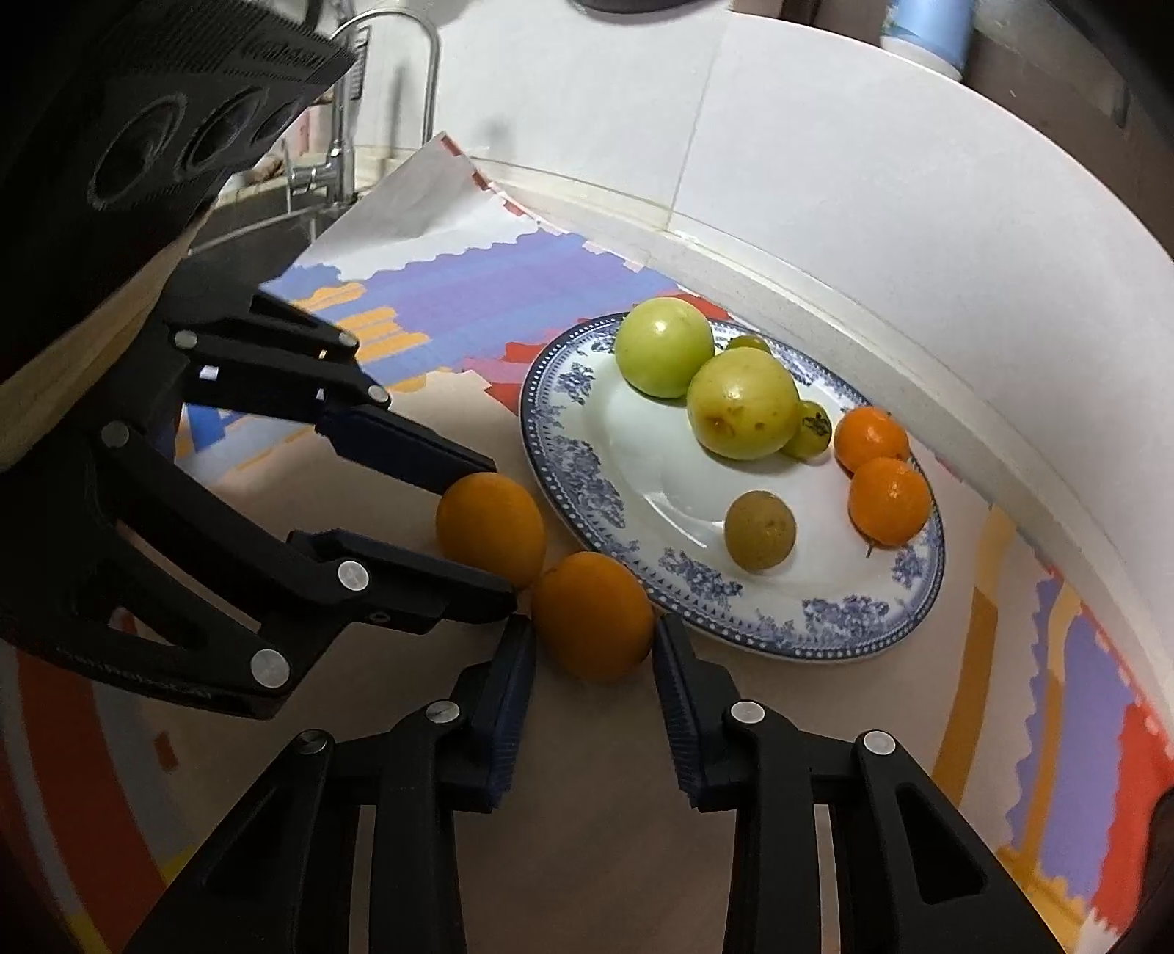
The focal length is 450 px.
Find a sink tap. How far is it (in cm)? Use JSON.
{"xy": [336, 173], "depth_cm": 42.1}
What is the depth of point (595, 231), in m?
0.33
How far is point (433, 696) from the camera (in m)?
0.11
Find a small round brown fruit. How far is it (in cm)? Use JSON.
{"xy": [760, 525], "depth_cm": 14.5}
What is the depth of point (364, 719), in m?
0.10
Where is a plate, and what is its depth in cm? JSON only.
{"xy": [617, 459], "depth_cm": 18.1}
